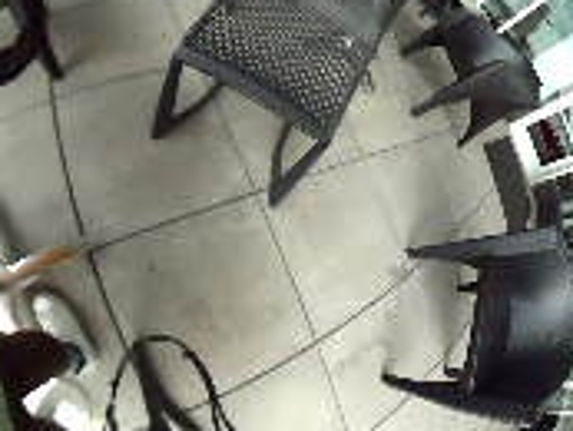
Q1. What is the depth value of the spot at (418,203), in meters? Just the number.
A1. 1.145

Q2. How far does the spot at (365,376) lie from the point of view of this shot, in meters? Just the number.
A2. 0.837

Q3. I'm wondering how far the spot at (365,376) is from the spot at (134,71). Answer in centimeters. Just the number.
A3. 132.9

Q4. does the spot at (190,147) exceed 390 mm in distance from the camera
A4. yes

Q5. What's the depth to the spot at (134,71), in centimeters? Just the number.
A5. 67.5

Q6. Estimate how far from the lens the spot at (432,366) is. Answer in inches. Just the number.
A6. 40.1

